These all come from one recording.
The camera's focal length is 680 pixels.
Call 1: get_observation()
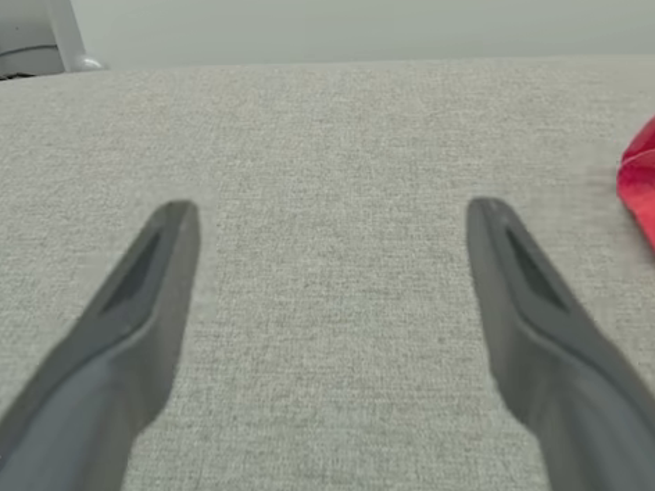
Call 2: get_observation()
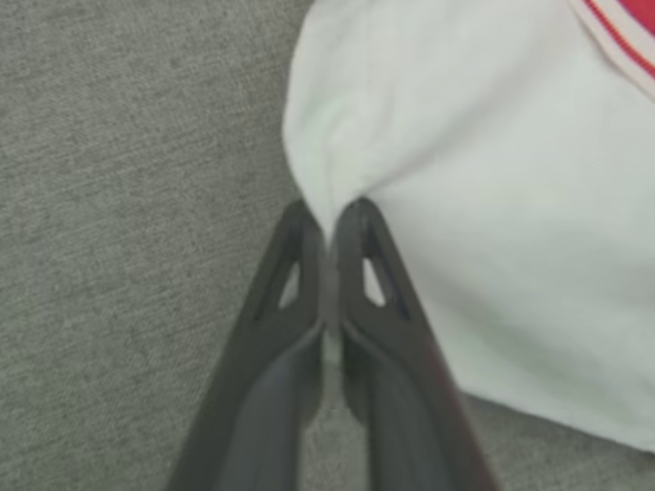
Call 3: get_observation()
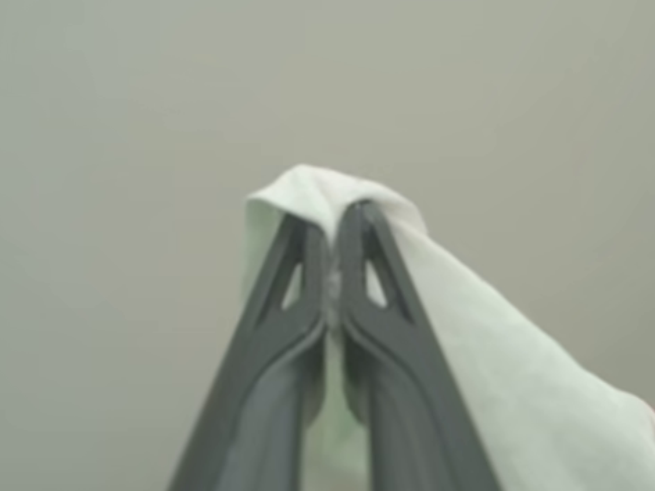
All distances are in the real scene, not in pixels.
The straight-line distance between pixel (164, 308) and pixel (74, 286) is 0.056 m.
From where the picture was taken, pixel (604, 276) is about 0.552 m away.
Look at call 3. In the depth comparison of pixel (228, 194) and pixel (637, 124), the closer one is pixel (228, 194).
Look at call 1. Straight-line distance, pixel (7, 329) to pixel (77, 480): 0.197 m.
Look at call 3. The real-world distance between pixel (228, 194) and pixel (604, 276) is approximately 0.318 m.
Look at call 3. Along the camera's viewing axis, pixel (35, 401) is 0.415 m out.
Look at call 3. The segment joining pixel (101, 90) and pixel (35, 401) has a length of 0.194 m.
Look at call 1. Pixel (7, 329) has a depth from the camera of 0.243 m.
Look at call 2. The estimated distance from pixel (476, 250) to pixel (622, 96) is 0.053 m.
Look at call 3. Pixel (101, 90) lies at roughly 0.372 m from the camera.
